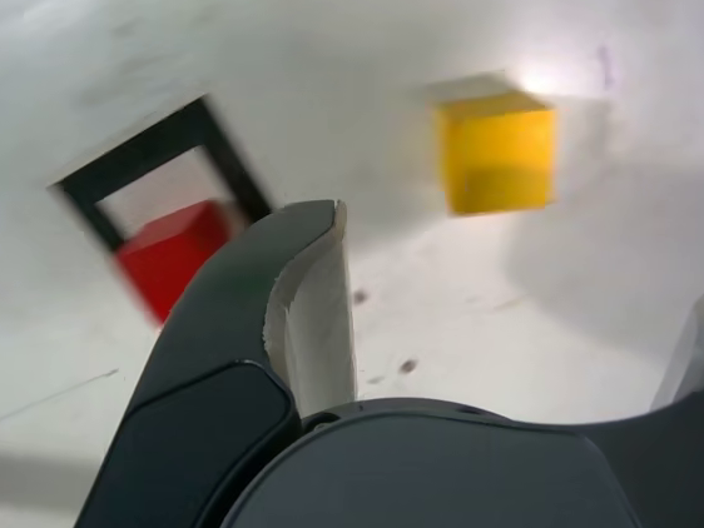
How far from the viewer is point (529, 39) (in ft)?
0.668

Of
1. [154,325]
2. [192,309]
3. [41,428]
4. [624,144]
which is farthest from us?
[41,428]

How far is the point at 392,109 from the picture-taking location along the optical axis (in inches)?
8.64

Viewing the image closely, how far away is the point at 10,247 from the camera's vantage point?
0.261 m

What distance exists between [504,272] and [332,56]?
0.137 metres

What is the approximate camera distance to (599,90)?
8.37 inches

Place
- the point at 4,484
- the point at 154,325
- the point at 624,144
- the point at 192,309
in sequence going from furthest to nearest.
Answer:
the point at 4,484 > the point at 154,325 > the point at 624,144 > the point at 192,309

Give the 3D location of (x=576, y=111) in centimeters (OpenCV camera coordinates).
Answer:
(10.0, -6.8, 21.7)

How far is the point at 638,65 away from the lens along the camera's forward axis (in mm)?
207

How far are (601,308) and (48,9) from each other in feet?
0.995

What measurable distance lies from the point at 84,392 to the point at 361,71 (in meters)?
0.262

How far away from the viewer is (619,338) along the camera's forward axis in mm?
273

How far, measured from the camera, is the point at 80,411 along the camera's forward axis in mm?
318

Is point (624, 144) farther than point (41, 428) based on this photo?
No

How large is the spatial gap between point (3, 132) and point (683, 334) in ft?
1.209

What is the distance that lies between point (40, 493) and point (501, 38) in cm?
42.9

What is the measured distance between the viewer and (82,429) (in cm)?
32.7

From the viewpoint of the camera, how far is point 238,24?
20.4 cm

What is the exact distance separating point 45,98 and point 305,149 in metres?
0.124

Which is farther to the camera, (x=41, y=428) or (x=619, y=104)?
(x=41, y=428)

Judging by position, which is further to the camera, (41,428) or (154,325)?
(41,428)

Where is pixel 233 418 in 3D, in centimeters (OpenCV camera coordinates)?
(-1.6, 2.1, 6.6)

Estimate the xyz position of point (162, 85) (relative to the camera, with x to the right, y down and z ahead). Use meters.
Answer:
(-0.086, -0.081, 0.217)
